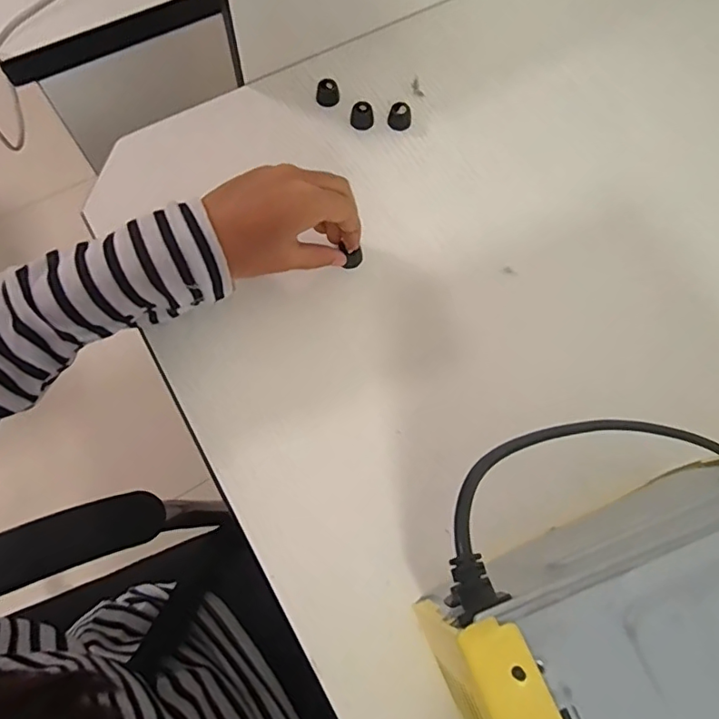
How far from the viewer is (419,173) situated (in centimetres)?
41.4

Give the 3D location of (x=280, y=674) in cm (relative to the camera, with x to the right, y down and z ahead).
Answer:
(-6.9, 27.5, 46.3)

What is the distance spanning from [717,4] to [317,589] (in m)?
0.637

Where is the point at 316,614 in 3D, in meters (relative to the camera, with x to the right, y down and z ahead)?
(-0.024, 0.142, 0.296)

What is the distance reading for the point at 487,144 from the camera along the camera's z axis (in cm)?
42.6

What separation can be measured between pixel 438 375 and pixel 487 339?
4.3 cm

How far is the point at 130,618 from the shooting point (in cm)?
46.2

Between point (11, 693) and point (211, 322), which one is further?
point (211, 322)

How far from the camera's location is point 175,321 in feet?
1.149

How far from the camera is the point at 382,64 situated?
445 mm

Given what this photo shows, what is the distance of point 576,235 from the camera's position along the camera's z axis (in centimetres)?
39.6

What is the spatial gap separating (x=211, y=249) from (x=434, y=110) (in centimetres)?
24.7

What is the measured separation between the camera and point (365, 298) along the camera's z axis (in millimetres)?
373

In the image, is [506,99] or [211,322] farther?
[506,99]

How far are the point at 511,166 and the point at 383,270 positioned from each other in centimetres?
14.1

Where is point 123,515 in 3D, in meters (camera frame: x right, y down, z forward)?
(-0.191, 0.126, 0.429)

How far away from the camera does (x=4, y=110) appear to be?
177.0 cm

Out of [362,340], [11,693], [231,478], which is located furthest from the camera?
[362,340]

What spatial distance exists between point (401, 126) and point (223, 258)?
0.697ft

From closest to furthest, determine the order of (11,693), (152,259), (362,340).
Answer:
(11,693) < (152,259) < (362,340)

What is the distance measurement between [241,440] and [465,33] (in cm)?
39.3

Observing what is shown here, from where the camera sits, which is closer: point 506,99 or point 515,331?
point 515,331

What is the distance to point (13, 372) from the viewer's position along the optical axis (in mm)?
286
